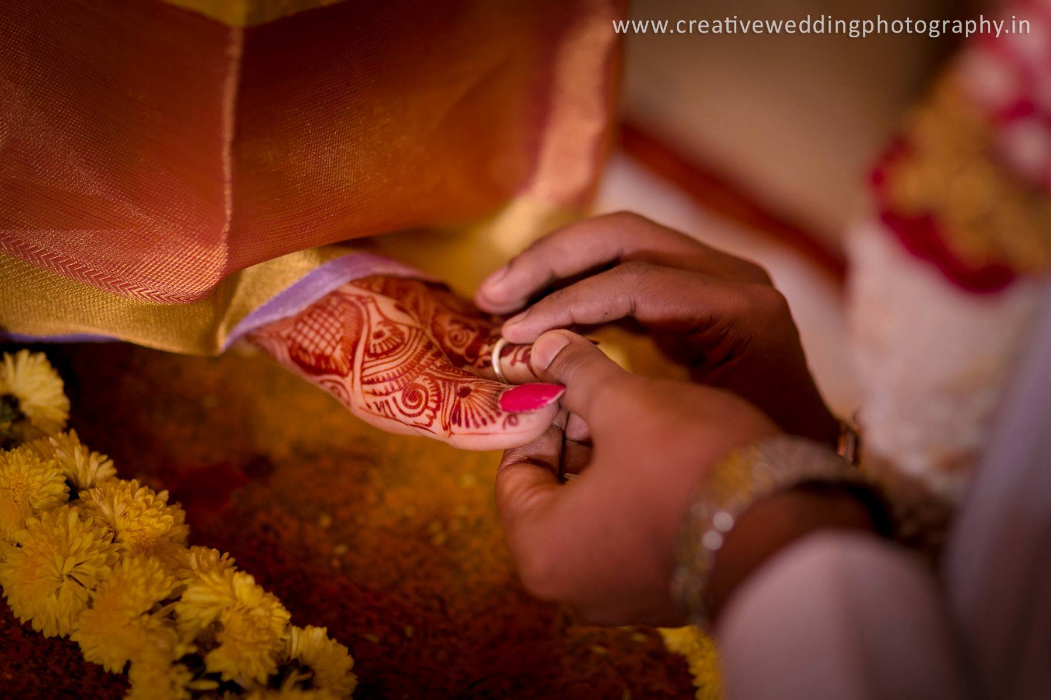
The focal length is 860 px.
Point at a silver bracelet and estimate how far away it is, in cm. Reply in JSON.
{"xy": [737, 499], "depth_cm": 27.4}
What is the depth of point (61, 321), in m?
0.385
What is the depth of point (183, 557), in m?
0.333
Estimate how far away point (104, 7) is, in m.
0.301
